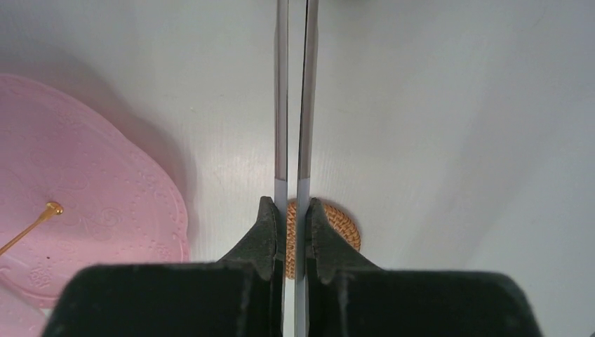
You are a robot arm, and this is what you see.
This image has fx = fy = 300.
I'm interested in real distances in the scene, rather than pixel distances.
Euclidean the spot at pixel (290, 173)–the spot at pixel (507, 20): 0.18 metres
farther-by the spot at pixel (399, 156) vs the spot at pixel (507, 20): 0.05 metres
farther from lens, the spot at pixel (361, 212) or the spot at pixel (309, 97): the spot at pixel (361, 212)
